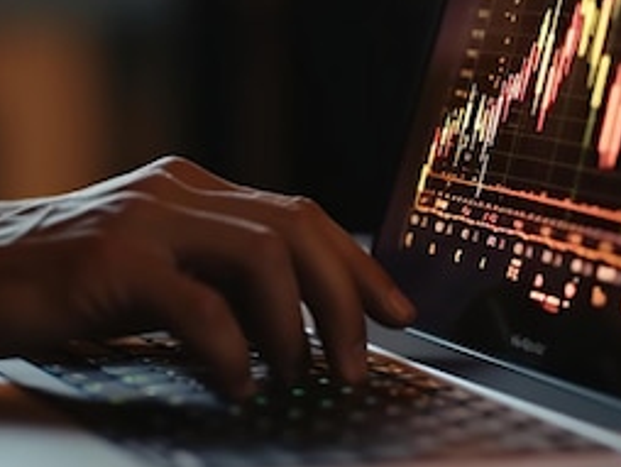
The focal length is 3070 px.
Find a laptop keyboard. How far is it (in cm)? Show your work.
Pixel: (287, 414)
Edge pixels: (37, 365), (595, 443)
Apparent size = sqrt((595 - 37)**2 + (443 - 365)**2) = 563 px
Physical size ~ 20.0 cm
Depth = focal length * physical size / apparent size = 3070 * 20.0 / 563 = 109.1 cm
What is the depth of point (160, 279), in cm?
111.1
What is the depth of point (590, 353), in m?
1.156
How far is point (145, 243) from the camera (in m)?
1.121
